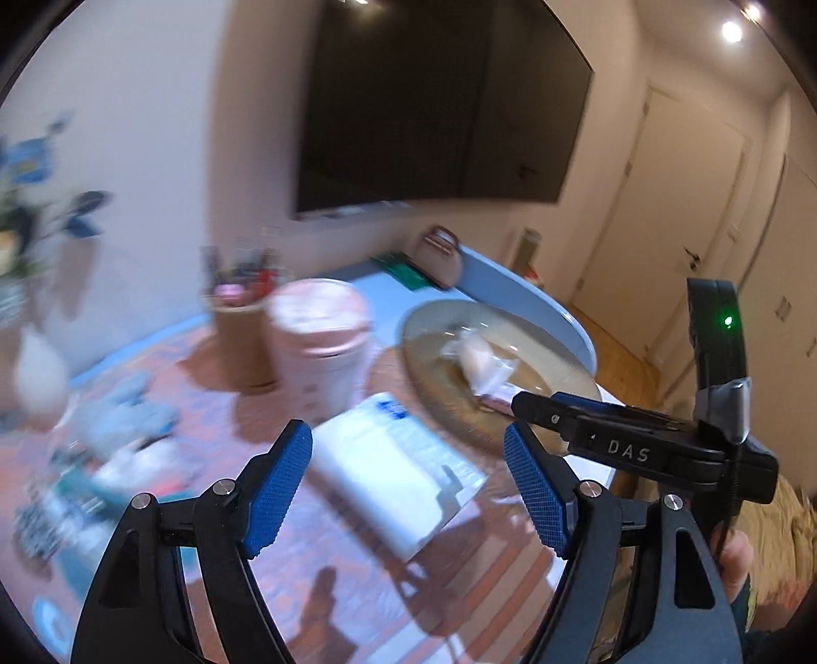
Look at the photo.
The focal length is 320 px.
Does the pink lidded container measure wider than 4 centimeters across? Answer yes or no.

yes

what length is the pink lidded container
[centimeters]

~12.0 centimeters

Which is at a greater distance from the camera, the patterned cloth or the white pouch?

the white pouch

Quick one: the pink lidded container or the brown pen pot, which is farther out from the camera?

the brown pen pot

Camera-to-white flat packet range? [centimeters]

~24.3 centimeters

